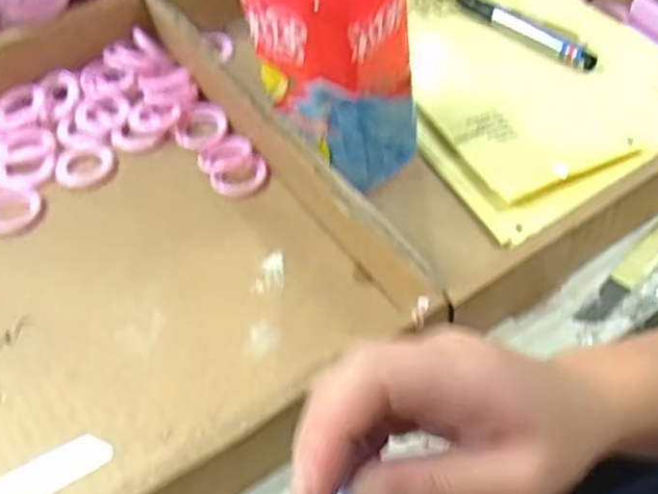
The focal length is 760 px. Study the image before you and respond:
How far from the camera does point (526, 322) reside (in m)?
0.46

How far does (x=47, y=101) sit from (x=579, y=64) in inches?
15.67

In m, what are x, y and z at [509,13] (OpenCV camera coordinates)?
(0.152, -0.195, 0.624)

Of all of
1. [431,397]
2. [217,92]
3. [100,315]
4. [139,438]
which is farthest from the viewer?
[217,92]

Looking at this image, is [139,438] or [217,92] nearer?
[139,438]

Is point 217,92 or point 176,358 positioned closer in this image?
point 176,358

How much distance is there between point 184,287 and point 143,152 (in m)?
0.13

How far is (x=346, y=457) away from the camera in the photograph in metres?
0.22

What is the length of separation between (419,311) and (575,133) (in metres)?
0.23

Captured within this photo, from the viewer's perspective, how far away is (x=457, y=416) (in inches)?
9.02

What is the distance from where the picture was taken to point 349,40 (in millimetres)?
430

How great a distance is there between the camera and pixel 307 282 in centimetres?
48.8

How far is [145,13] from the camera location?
0.62 meters

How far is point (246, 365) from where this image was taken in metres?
0.46

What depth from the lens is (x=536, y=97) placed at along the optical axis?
1.854 ft

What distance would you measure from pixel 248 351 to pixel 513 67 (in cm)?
30.7

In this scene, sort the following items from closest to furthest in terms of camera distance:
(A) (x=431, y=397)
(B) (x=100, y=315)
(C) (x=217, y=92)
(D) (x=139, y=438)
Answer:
(A) (x=431, y=397) → (D) (x=139, y=438) → (B) (x=100, y=315) → (C) (x=217, y=92)

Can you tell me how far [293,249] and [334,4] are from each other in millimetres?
160

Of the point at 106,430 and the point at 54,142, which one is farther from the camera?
the point at 54,142

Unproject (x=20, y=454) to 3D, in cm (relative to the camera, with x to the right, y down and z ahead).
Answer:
(-15.9, 11.1, 44.5)

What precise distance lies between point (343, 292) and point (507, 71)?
9.28 inches

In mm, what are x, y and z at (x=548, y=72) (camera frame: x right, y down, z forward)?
(176, -140, 589)

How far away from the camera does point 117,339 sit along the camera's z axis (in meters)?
0.48
